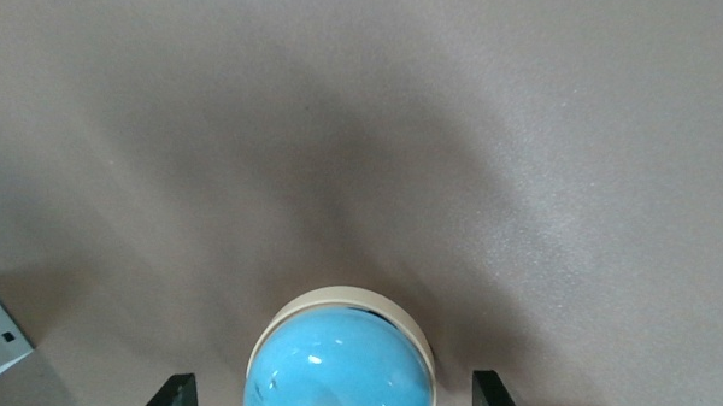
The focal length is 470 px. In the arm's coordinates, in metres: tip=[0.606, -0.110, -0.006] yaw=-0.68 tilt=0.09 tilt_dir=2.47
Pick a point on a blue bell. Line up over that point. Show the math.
Blue bell: pixel (340, 395)
Where the gripper would land: (334, 380)
Error right in the picture ≈ 0.007 m
Error up in the picture ≈ 0.016 m, ignoring height (the point only appears below the landing spot because of the viewpoint)
Picture right, in the arm's axes = (cos(yaw), sin(yaw)) = (cos(-0.68), sin(-0.68)) = (0.778, -0.629)
Picture up, in the arm's axes = (-sin(yaw), cos(yaw)) = (0.629, 0.778)
Move = error right × picture right + error up × picture up = 0.007 × (0.778, -0.629) + 0.016 × (0.629, 0.778) = (0.016, 0.008) m
Goal = tip + move = (0.606, -0.110) + (0.016, 0.008) = (0.622, -0.102) m
Length of the move = √(0.016² + 0.008²) = 0.018 m
Lined up before the move (within 0.02 m)? 0.018 < 0.02, so yes
